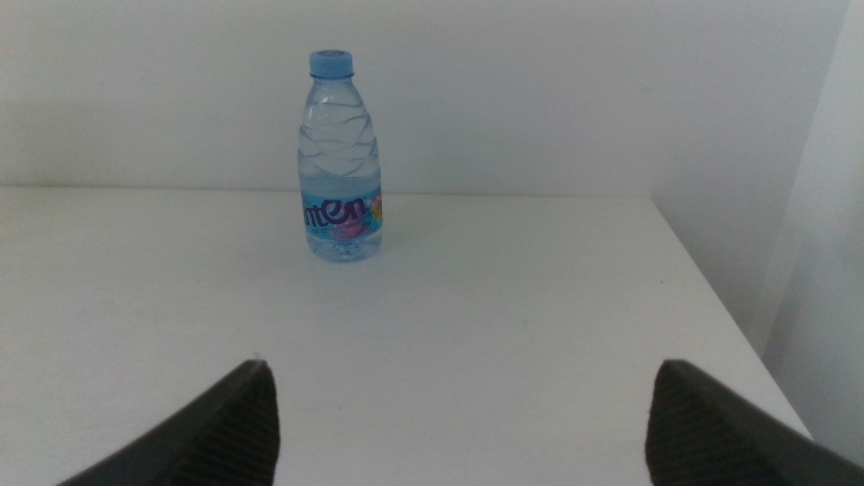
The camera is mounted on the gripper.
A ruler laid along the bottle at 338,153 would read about 6.6 inches.
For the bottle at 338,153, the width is 2.5 inches.
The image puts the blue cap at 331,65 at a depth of 18.1 inches.
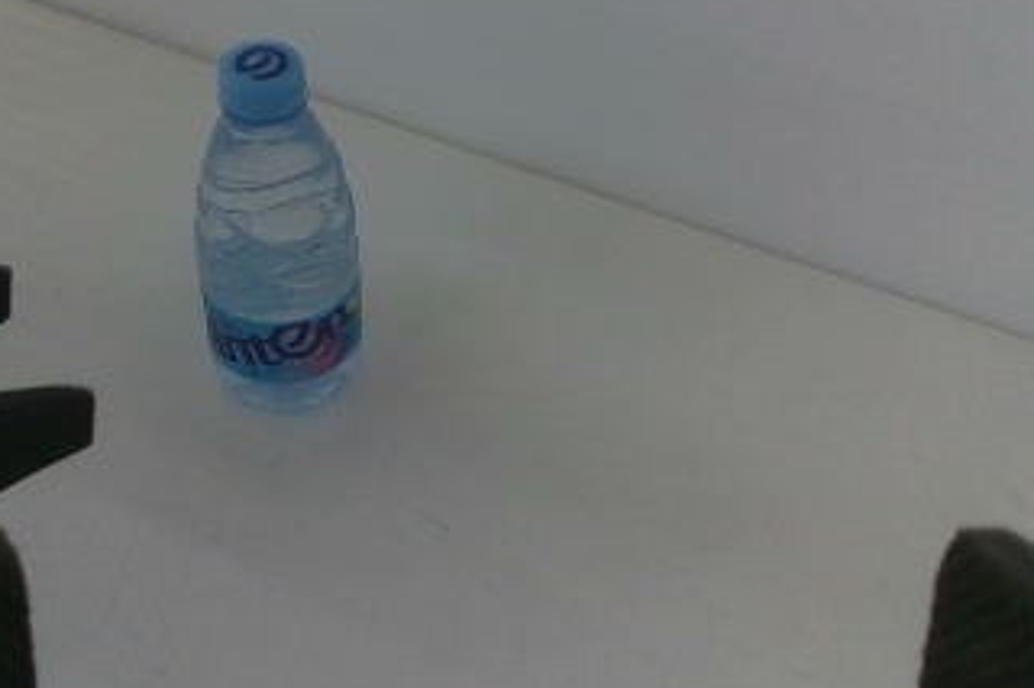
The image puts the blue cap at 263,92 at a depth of 20.5 inches.
